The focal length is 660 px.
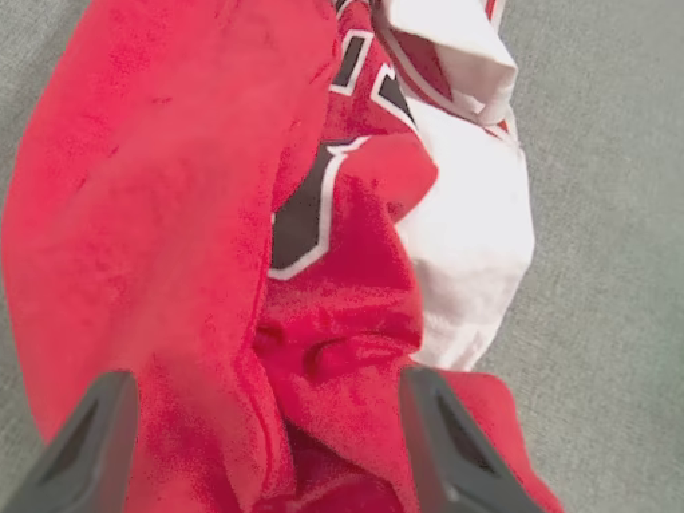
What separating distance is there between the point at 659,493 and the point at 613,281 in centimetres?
9.0

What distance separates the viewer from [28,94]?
24.0cm

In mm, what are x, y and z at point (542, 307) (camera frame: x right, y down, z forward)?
(81, 21, 278)

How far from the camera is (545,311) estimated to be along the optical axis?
27.8 centimetres

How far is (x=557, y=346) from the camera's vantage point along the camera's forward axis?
0.897 ft

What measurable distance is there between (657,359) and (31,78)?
285 mm

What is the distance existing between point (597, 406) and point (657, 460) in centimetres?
3.5

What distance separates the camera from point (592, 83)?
1.172ft

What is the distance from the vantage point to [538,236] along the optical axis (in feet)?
0.96

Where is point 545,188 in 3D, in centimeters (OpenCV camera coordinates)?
(9.1, -3.1, 30.8)

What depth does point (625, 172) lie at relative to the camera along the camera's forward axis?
13.25 inches

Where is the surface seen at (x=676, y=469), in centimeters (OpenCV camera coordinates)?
(13.7, 8.8, 27.9)

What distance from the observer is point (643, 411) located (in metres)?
0.28

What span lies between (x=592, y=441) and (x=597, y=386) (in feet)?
0.08

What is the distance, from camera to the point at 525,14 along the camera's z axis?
1.186ft

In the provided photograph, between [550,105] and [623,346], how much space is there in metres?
0.12

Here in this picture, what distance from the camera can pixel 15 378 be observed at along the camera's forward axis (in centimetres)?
19.4
